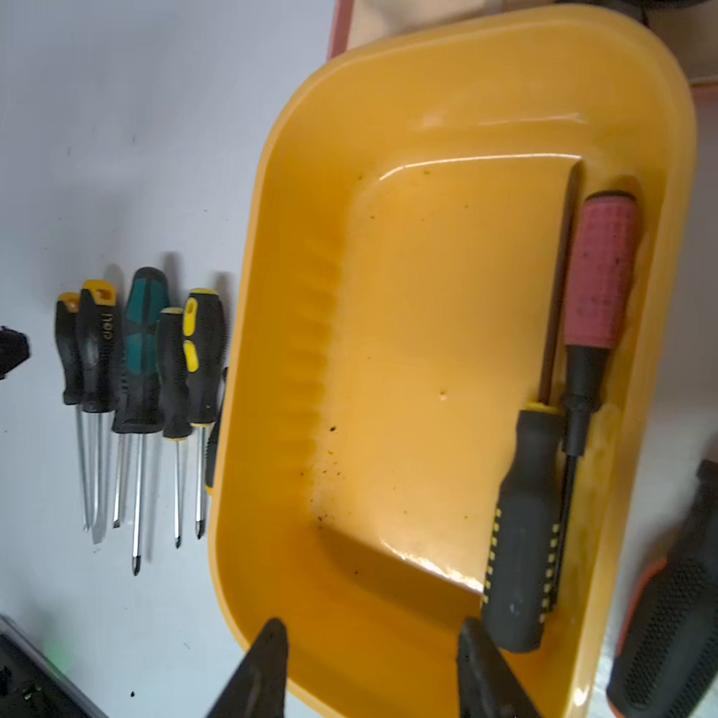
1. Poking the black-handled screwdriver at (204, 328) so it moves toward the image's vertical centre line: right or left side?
Left.
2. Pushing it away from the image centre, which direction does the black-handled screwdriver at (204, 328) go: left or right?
Left.
